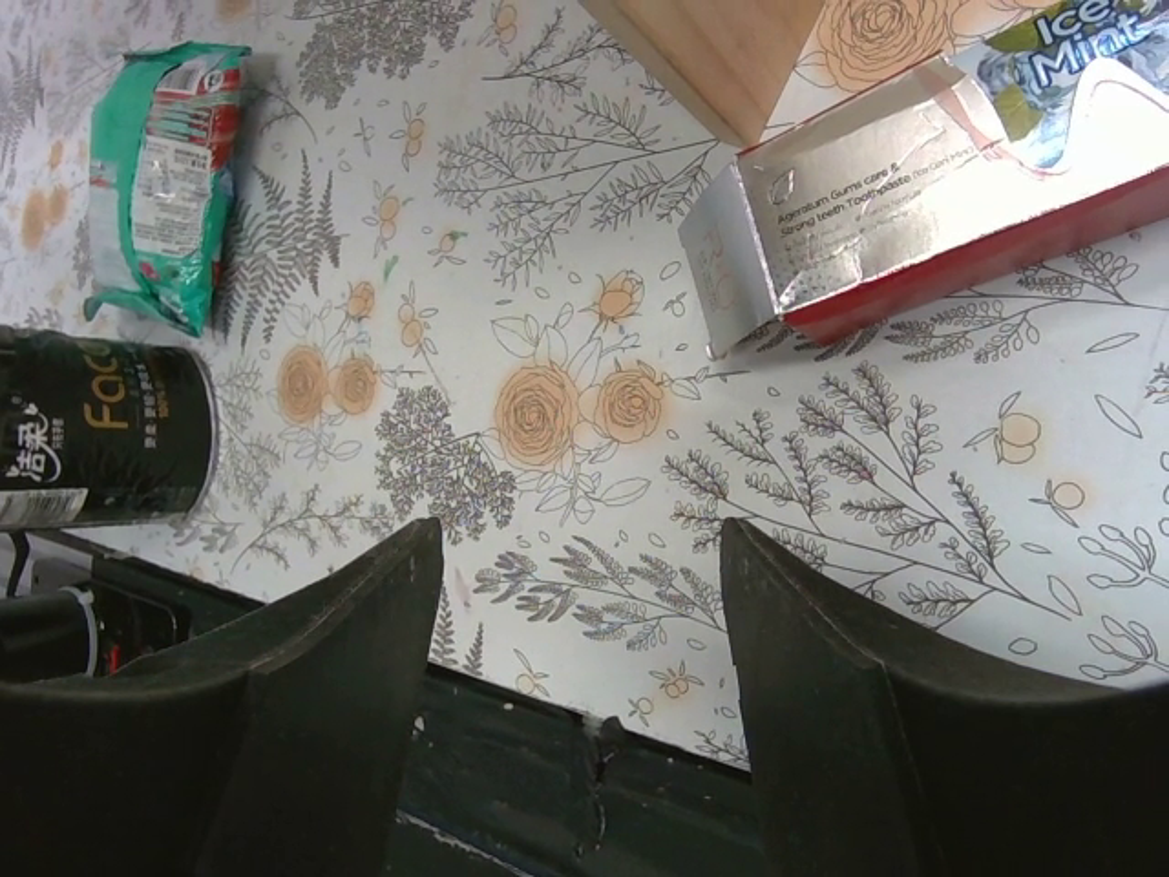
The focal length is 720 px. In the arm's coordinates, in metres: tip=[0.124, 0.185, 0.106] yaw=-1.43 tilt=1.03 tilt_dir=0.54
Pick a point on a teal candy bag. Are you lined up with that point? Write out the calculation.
Teal candy bag: pixel (168, 114)
Where the gripper would land if it went straight down: (748, 516)
Offset right in the picture ≈ -0.296 m
Offset up in the picture ≈ 0.200 m
Picture right, in the arm's axes = (cos(yaw), sin(yaw)) = (cos(-1.43), sin(-1.43)) = (0.140, -0.990)
Picture up, in the arm's axes = (-sin(yaw), cos(yaw)) = (0.990, 0.140)
Move = offset right * picture right + offset up * picture up = -0.296 * (0.140, -0.990) + 0.200 * (0.990, 0.140) = (0.157, 0.321) m
New position = tip + move = (0.124, 0.185) + (0.157, 0.321) = (0.281, 0.506) m
Distance to move = sqrt(0.157^2 + 0.321^2) = 0.357 m
Lined up (within 0.02 m)? 0.357 >= 0.02, so no
